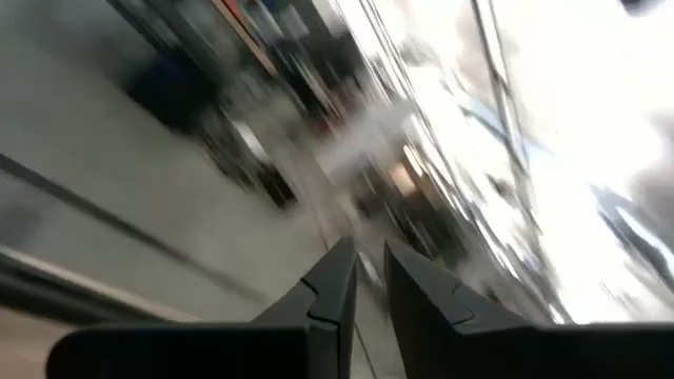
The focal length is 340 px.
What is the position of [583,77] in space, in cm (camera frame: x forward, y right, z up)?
(201.9, 146.1, 69.4)

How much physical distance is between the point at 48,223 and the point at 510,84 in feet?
8.303

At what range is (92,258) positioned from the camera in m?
1.210

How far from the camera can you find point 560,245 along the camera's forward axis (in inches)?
92.90

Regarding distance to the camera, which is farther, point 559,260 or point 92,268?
point 559,260

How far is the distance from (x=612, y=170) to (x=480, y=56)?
112.8 cm

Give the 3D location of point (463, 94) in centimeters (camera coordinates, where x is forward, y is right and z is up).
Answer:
(252.6, 92.2, 73.7)

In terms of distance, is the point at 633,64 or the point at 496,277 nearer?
the point at 633,64

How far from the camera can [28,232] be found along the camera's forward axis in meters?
1.087

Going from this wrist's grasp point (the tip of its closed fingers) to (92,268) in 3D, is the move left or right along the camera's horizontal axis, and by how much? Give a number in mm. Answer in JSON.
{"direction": "left", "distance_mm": 882}

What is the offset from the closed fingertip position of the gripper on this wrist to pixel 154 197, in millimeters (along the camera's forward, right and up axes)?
(1515, -899, -1)

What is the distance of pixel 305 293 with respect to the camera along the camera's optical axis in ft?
0.230

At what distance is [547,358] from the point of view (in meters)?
0.036

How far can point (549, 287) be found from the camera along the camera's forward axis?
2468 mm

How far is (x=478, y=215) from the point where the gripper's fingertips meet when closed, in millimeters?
2729

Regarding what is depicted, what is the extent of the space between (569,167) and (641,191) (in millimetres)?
394

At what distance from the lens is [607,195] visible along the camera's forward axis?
2125mm

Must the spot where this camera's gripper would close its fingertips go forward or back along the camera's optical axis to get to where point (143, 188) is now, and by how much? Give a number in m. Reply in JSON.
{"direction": "forward", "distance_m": 1.486}

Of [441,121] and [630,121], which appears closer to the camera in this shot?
[630,121]

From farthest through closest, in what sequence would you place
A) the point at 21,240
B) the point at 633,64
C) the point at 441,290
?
the point at 633,64, the point at 21,240, the point at 441,290

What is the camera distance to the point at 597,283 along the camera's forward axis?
7.446ft

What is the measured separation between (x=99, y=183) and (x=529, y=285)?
2.784m

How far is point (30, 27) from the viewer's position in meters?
1.463

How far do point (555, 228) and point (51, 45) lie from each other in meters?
3.061

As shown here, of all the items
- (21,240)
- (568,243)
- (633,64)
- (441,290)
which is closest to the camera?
(441,290)

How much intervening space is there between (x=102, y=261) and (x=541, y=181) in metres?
2.526

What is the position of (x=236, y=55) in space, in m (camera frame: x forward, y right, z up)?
(2.161, -0.658, 0.879)
